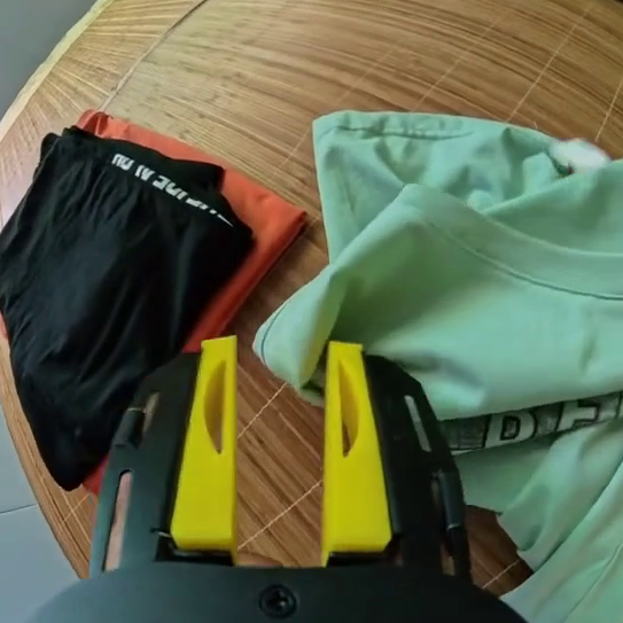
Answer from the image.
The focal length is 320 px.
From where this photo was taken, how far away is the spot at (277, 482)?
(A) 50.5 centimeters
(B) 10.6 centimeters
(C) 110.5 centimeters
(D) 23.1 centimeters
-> D
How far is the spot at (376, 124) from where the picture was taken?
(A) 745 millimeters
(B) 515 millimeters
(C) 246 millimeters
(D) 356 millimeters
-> C
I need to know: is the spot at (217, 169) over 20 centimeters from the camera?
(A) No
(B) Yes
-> B
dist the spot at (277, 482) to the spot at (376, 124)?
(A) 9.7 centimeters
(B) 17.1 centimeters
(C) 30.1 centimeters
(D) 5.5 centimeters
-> C
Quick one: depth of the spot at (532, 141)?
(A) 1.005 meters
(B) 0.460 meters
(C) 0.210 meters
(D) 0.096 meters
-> C
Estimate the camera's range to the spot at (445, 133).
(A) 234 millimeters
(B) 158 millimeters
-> A
